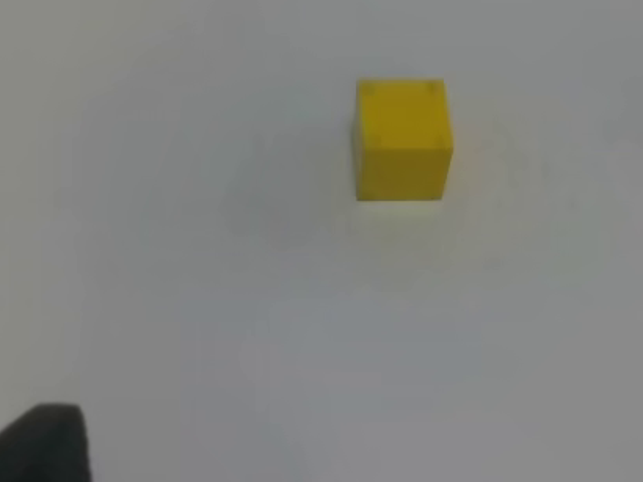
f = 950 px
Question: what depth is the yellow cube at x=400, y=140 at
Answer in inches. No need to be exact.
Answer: Approx. 16 inches

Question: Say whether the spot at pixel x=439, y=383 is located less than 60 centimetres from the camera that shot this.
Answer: Yes

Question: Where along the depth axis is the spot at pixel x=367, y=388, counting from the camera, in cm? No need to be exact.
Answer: Approx. 39 centimetres

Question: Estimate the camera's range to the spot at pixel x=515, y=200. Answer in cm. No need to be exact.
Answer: Approx. 44 centimetres

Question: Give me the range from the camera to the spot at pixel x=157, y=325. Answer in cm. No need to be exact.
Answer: Approx. 40 centimetres

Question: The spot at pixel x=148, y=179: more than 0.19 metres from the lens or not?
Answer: Yes

